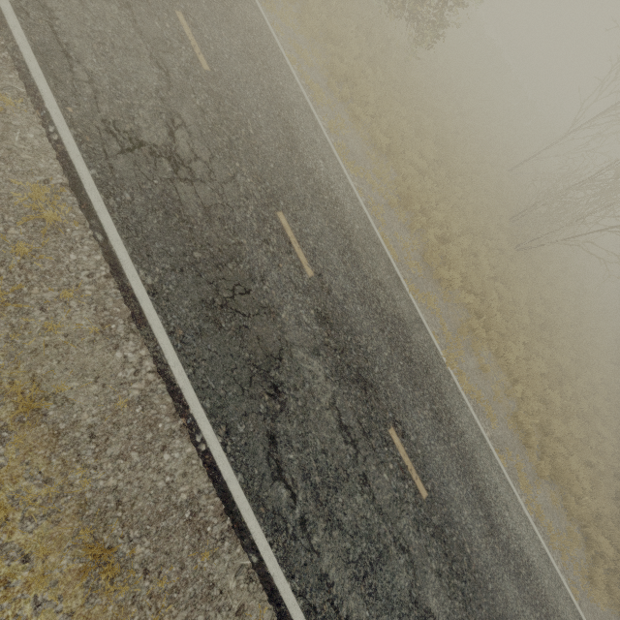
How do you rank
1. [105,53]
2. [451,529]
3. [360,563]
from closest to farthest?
[360,563] < [105,53] < [451,529]

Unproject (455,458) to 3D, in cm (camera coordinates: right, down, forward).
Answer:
(393, 401, 835)

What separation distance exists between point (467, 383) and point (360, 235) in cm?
594

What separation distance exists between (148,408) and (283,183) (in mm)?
6054

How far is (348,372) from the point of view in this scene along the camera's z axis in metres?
7.16

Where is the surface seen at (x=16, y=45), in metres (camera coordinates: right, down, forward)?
(-5.20, -4.70, 5.50)

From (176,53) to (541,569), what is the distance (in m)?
16.9

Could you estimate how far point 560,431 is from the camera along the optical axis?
12602 mm

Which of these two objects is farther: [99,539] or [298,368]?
[298,368]

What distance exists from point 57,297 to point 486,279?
15600 mm

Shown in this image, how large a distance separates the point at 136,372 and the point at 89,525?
2049mm

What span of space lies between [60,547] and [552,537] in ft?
43.7

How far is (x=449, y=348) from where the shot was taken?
33.5 feet

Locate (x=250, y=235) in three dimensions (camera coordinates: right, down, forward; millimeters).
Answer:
(-1321, -1643, 6871)

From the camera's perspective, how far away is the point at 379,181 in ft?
37.7

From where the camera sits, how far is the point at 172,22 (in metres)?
7.68

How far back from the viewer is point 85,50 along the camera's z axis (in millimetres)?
6141

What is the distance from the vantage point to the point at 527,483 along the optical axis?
33.2ft

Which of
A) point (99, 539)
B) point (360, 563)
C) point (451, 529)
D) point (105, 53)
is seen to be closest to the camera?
point (99, 539)

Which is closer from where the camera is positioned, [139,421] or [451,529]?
[139,421]

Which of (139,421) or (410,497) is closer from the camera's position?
(139,421)

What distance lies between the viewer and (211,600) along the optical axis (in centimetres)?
458

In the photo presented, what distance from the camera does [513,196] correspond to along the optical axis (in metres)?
20.3
